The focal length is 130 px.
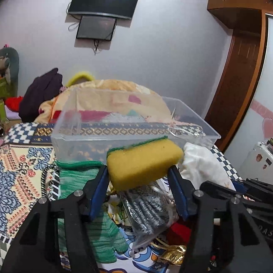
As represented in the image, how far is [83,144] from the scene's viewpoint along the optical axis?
0.127 m

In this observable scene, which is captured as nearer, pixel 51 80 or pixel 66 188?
pixel 66 188

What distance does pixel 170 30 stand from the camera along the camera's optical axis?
120.4 cm

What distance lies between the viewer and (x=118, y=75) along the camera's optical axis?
1437 millimetres

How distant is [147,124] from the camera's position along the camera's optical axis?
319mm

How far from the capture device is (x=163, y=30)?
1193 mm

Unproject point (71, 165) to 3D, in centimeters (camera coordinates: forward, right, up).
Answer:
(11.7, -6.6, -3.0)

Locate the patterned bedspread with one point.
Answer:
[9, 185]

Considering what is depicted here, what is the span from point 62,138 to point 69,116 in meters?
0.077

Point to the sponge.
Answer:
(144, 163)

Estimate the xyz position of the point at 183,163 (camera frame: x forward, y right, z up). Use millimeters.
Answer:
(125, 49, -28)

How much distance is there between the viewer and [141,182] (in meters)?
0.107

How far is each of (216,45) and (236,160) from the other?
1.857 metres

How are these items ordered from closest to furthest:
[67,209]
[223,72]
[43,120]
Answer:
[67,209] < [43,120] < [223,72]

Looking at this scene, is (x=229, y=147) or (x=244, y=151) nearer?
(x=244, y=151)

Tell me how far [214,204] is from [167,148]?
0.206 ft

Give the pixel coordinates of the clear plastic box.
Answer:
[88, 138]

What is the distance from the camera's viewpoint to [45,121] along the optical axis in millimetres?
457

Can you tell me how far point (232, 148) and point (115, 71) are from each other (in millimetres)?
1625

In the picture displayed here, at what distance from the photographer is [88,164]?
0.397 ft
